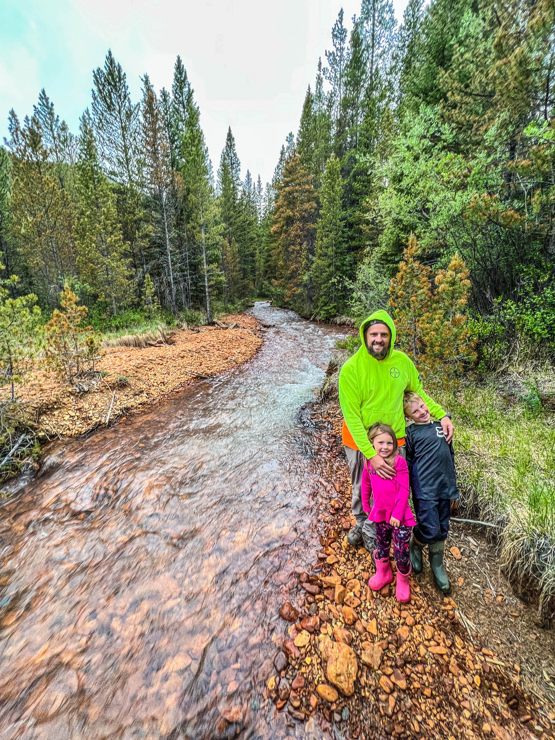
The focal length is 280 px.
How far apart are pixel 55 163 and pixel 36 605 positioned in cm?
2351

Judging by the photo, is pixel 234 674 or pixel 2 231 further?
pixel 2 231

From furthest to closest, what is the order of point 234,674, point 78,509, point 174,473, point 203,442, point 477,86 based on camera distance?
point 477,86 → point 203,442 → point 174,473 → point 78,509 → point 234,674

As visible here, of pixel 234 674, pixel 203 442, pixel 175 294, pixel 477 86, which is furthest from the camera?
pixel 175 294

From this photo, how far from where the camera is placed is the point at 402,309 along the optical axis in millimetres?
4898

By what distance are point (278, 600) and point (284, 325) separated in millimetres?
15466

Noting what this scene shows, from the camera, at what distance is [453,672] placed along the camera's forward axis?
5.58ft

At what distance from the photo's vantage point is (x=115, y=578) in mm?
2574

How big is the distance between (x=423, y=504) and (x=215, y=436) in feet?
11.8

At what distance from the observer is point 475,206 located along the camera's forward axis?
436 cm

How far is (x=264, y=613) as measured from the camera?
7.22 ft

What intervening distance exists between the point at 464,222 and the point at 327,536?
19.9 feet

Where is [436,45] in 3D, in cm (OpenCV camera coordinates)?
(487, -991, 854)

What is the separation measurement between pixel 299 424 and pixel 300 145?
22909 mm

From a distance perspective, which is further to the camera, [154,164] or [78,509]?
[154,164]

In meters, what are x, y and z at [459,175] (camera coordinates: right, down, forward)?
(3.53, -3.78, 5.43)

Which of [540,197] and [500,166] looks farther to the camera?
[500,166]

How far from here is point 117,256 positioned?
1370 centimetres

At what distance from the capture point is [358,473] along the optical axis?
2545 millimetres

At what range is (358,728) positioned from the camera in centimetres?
154

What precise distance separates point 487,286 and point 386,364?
456 cm

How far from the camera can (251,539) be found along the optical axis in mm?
2906

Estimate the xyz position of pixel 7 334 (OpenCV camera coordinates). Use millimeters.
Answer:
(-3989, -527, 4117)
